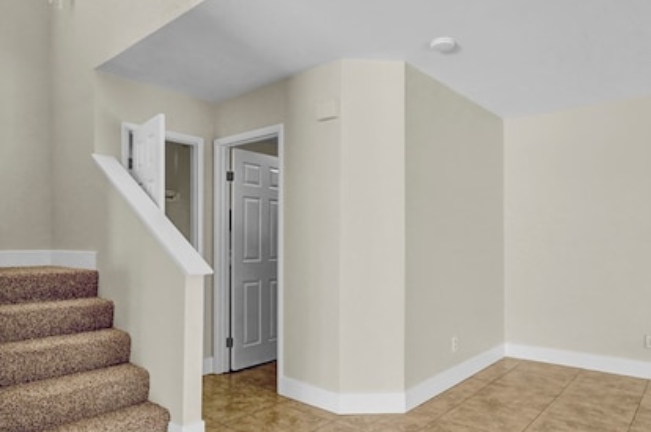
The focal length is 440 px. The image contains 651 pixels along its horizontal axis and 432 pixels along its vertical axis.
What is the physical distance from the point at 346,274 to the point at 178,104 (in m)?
2.10

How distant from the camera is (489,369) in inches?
160

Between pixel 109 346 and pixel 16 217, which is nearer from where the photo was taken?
pixel 109 346

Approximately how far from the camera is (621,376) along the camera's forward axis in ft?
12.6

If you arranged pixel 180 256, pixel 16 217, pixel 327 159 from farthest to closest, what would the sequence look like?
pixel 16 217 > pixel 327 159 > pixel 180 256

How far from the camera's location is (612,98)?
398cm

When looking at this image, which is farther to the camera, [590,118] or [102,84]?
[590,118]

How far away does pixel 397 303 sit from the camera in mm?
3081

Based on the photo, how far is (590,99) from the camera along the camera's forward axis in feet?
13.2

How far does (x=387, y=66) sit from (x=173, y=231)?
1.83 metres

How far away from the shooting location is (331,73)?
3.24 meters

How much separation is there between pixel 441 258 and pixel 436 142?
36.5 inches

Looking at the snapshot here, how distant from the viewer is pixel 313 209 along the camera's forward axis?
10.7 ft

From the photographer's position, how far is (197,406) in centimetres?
246

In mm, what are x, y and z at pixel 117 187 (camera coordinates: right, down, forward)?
(-1415, -180, 3052)

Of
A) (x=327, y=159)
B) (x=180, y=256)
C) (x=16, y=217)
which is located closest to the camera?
(x=180, y=256)

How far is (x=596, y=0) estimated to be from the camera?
2406mm

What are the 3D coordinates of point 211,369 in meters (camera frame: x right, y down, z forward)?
(-1.03, 1.41, 3.91)

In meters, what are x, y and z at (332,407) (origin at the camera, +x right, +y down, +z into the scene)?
(0.05, 1.36, 3.01)

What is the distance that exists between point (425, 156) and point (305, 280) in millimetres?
1307

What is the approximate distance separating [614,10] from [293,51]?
6.08ft

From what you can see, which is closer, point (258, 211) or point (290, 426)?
point (290, 426)

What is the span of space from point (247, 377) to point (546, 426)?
7.77ft
